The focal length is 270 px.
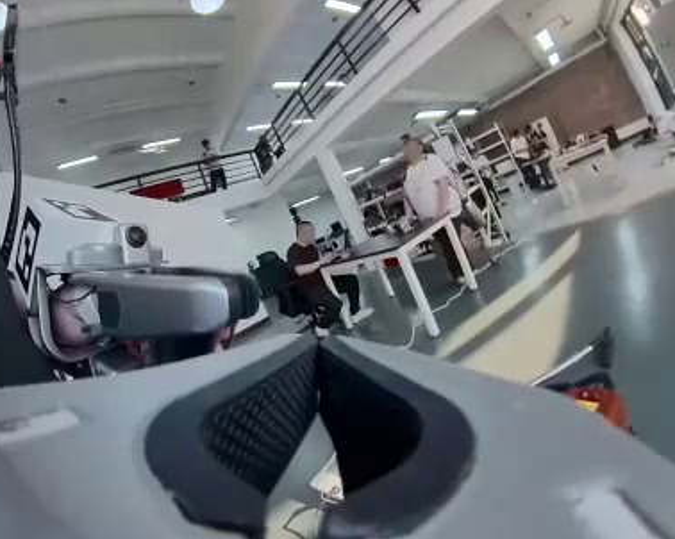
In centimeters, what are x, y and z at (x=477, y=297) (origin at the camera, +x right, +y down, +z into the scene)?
(120.1, 27.4, 225.5)

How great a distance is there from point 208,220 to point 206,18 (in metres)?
4.394

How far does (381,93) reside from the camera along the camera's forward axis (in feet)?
9.915

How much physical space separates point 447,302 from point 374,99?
2703 mm

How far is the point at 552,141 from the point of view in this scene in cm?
477.8

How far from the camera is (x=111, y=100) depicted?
14.184ft

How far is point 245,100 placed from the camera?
5.522 metres

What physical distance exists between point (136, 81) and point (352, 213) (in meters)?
5.853

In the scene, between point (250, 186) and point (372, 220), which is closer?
point (372, 220)

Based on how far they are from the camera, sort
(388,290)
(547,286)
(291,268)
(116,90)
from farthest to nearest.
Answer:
(116,90) > (388,290) > (291,268) > (547,286)

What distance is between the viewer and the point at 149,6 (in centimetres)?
274.1

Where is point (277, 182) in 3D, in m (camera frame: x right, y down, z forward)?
(-1.343, -1.902, 5.705)

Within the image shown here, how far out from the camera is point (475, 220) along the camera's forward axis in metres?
2.741

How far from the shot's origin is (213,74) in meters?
5.285

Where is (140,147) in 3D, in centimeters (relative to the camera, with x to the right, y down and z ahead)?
(-582.2, -330.5, 618.5)

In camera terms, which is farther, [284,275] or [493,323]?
[284,275]

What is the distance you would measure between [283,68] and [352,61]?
3182mm

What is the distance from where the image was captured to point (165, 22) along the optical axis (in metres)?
3.282

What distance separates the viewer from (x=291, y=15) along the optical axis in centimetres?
336.8

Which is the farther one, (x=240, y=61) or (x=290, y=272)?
(x=240, y=61)

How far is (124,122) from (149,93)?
1.153 meters

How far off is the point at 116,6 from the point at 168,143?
14.783 ft

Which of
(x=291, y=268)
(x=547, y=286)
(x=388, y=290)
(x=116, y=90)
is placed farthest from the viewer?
(x=116, y=90)
